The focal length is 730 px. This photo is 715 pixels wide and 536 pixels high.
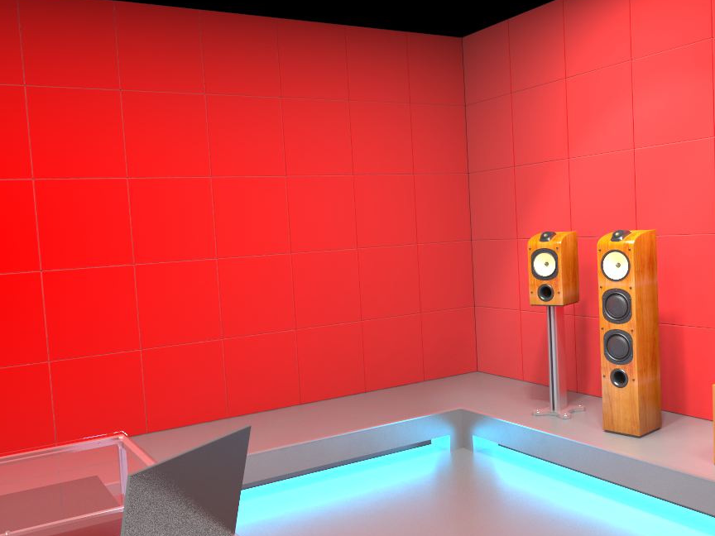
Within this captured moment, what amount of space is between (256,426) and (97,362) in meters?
0.98

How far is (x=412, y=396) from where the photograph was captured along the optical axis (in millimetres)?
4869

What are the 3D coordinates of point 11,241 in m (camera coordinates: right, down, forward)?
(-1.85, -0.14, 3.94)

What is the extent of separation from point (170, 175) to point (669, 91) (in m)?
2.86

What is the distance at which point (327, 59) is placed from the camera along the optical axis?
488cm

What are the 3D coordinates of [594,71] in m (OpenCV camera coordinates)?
(1.42, -1.18, 4.41)

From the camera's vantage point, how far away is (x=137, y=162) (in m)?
4.27

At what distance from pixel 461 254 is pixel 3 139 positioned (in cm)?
313

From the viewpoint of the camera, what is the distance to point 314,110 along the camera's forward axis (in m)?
4.84

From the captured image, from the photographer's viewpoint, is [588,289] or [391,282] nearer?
[588,289]

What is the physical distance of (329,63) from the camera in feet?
16.1

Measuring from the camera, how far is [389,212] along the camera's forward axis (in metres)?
5.15

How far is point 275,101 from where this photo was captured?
470cm

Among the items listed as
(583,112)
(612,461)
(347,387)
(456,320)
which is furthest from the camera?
(456,320)

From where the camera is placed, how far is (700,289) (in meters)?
3.90

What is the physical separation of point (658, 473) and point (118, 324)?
2.95 m

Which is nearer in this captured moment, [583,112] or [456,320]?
[583,112]

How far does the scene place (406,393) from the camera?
4975 mm

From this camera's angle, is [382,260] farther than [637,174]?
Yes

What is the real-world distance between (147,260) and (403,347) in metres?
1.91

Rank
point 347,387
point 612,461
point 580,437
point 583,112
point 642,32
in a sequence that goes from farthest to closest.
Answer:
point 347,387 > point 583,112 > point 642,32 > point 580,437 > point 612,461

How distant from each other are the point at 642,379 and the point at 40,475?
2.81m

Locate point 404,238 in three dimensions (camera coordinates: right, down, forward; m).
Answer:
(0.33, -0.21, 5.22)
